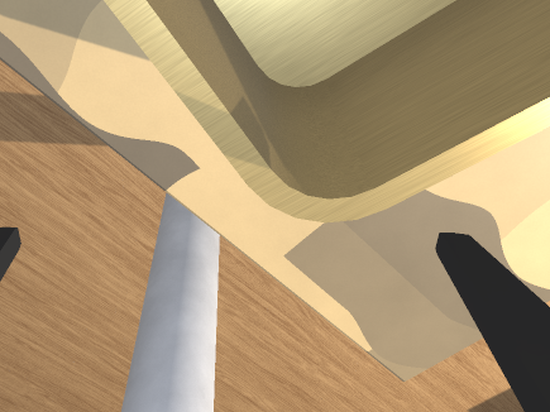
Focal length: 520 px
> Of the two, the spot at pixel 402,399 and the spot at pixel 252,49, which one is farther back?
The spot at pixel 402,399.
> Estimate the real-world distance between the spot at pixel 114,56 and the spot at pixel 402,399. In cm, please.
Roughly 156.5 centimetres.
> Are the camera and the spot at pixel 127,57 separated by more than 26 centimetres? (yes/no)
No.
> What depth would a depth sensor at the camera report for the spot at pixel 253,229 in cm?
Roughly 24.4 centimetres.
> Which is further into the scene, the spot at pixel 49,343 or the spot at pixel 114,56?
The spot at pixel 49,343.
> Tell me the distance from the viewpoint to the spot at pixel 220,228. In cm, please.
Roughly 24.2 centimetres.
